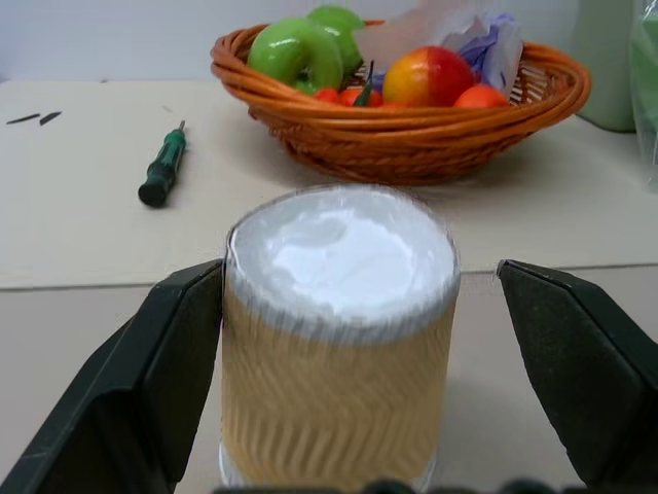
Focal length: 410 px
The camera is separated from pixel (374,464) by 9.0 cm.
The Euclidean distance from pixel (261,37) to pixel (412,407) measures 30.9 cm.
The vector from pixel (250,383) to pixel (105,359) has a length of 3.2 cm.
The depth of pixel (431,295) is 8.1 cm.
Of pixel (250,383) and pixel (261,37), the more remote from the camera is pixel (261,37).
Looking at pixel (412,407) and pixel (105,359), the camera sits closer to pixel (105,359).
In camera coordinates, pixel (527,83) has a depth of 33.8 cm.
